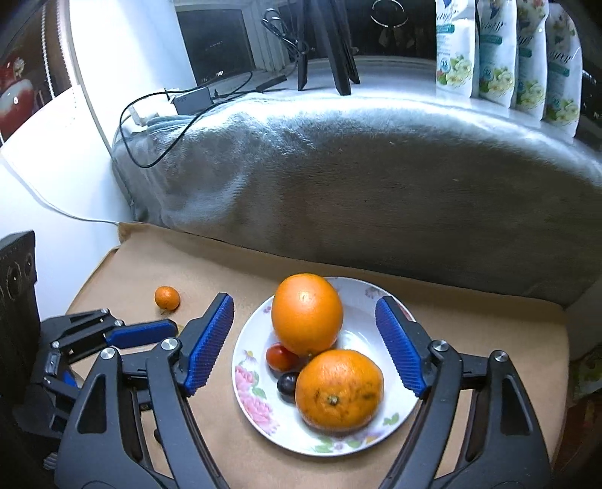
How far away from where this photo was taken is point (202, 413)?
177mm

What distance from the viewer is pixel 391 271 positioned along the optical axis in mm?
234

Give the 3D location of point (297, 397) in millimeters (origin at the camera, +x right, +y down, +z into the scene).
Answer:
(-4, 126, 152)

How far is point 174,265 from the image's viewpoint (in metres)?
0.34

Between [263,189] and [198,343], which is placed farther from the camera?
[263,189]

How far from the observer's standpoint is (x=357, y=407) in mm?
129

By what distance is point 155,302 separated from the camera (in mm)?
294

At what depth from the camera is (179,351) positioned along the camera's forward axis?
6.8 centimetres

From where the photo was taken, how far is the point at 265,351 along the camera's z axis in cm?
21.1

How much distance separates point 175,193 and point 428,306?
0.35m

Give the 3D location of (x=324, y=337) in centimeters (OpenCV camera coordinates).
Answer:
(1.8, 7.9, 17.2)

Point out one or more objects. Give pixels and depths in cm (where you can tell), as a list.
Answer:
- small mandarin (167, 298): 26.7 cm
- grey blanket (358, 180): 17.6 cm
- dark grape (286, 383): 17.7 cm
- cherry tomato (281, 357): 18.9 cm
- floral plate (376, 293)

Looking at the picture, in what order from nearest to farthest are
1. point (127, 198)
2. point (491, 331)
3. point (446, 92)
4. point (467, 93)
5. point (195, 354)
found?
point (195, 354)
point (491, 331)
point (467, 93)
point (446, 92)
point (127, 198)

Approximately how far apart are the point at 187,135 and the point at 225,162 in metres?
0.07

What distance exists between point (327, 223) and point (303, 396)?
0.15m

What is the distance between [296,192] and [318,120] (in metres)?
0.07

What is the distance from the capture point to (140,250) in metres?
0.39

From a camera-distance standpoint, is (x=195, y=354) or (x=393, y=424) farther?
(x=393, y=424)
